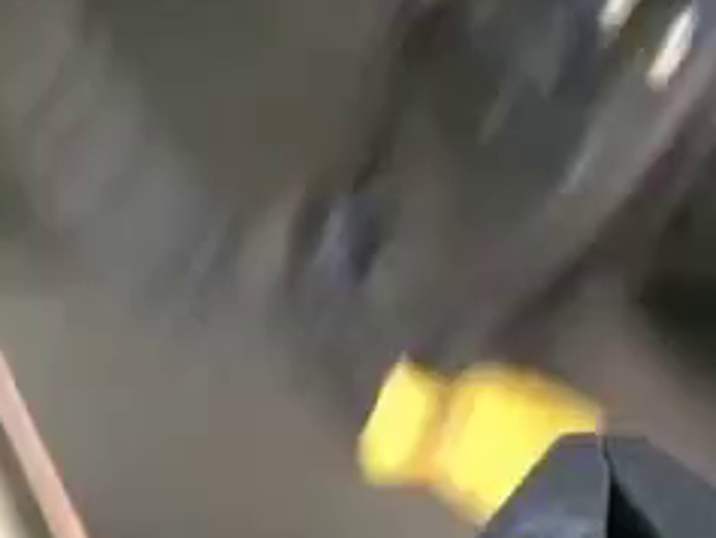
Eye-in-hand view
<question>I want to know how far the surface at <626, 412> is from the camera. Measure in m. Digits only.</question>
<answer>0.290</answer>
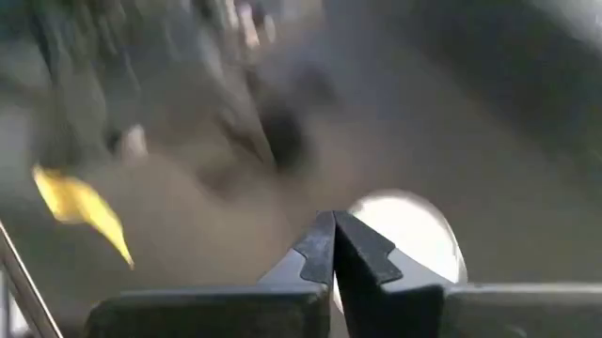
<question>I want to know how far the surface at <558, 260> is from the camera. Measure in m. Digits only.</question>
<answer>0.222</answer>
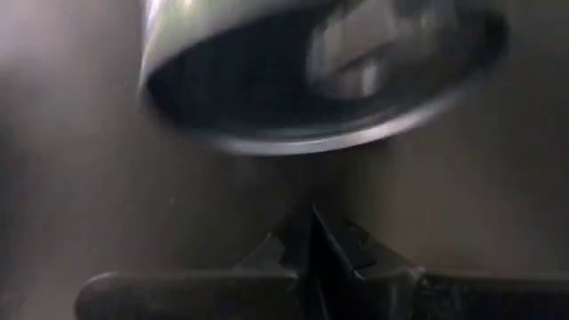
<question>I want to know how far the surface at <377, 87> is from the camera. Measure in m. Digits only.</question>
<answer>0.110</answer>
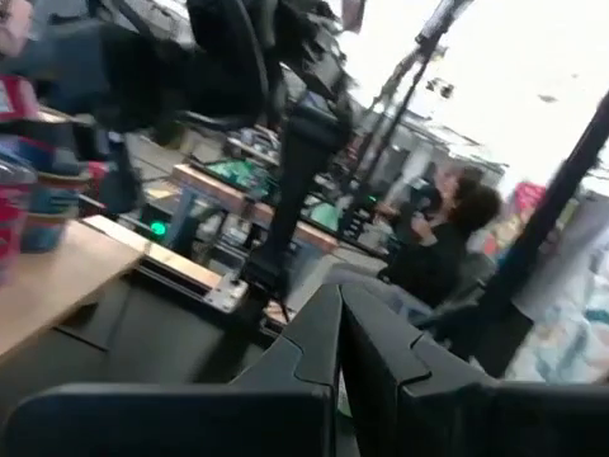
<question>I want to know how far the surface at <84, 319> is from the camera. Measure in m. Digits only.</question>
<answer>0.568</answer>
